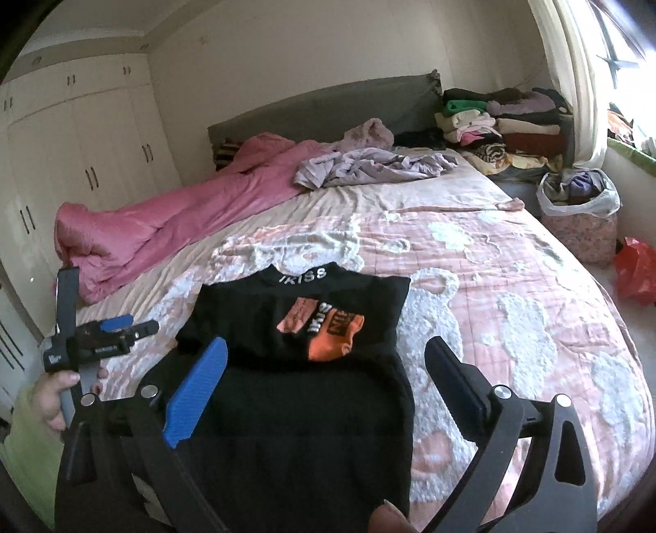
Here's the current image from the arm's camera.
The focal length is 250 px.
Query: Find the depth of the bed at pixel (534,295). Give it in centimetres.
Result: 29.6 cm
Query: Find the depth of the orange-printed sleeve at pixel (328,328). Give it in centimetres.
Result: 34.5 cm
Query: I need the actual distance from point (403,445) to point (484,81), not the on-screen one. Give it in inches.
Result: 104.6 in
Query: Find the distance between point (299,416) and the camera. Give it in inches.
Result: 9.7 in
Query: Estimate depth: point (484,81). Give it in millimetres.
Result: 1461 mm
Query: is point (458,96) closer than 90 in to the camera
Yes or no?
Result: yes
